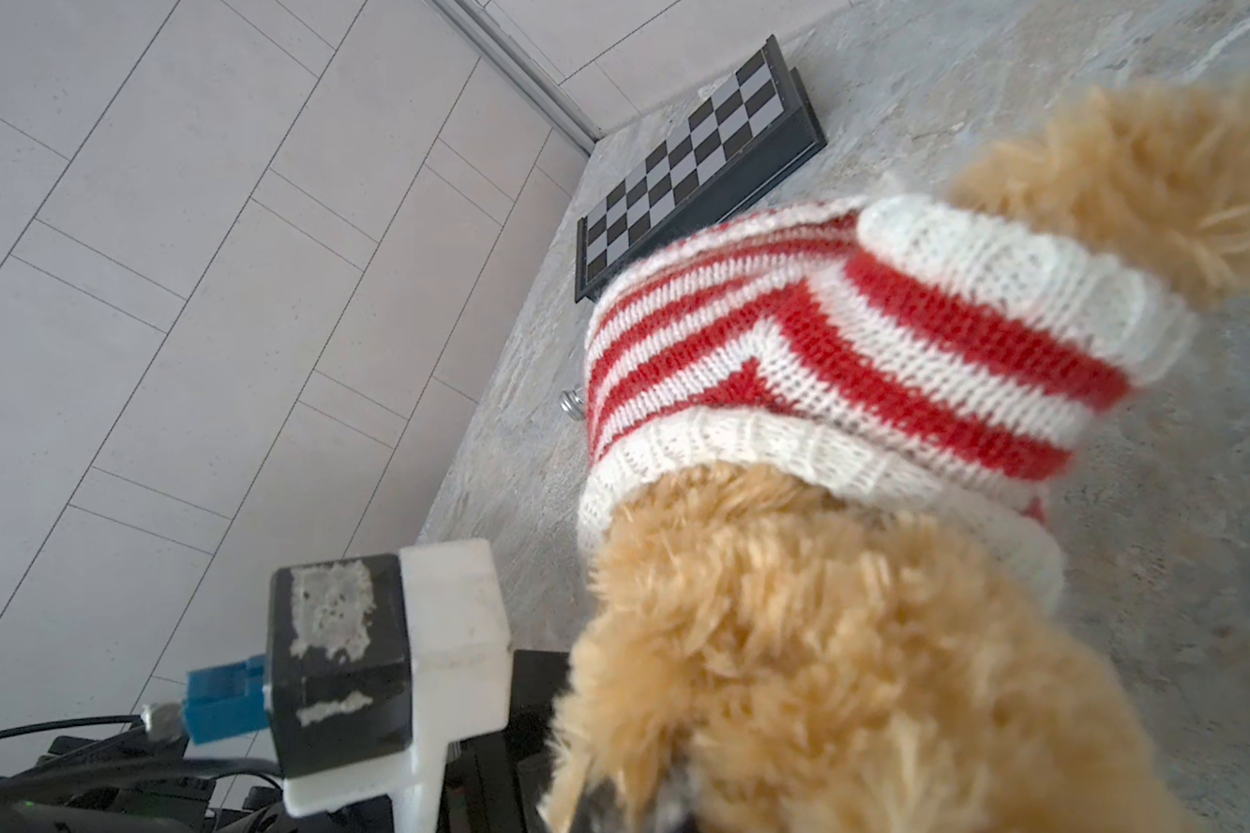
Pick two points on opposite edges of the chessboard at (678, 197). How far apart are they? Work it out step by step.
Actual size ≈ 25.3 cm
Endpoints: (574, 291), (802, 87)
Apparent size = √((802 − 574)² + (291 − 87)²) = 306 px
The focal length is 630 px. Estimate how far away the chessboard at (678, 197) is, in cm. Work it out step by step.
Depth = focal length × actual size / apparent size = 630 × 25.3 / 306 = 52.1 cm
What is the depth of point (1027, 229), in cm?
8.9
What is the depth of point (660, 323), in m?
0.126
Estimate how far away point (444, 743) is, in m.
0.132
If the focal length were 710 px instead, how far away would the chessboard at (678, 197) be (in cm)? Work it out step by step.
Depth = focal length × actual size / apparent size = 710 × 25.3 / 306 = 58.7 cm
